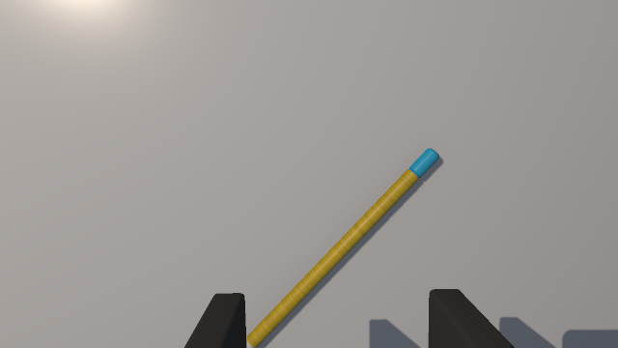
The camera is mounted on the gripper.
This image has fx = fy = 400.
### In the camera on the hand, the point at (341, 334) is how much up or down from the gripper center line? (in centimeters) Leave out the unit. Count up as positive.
-5.0

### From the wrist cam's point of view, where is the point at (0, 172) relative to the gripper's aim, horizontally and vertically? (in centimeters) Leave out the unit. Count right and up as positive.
[-15.4, +3.4]

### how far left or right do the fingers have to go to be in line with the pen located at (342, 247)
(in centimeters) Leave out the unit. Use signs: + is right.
+0.8

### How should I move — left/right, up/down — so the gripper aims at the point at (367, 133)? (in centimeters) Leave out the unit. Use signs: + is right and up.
[+2.1, +5.2]

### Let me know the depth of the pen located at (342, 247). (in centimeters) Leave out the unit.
19.1

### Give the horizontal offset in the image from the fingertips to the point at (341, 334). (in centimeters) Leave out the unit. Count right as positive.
+0.9

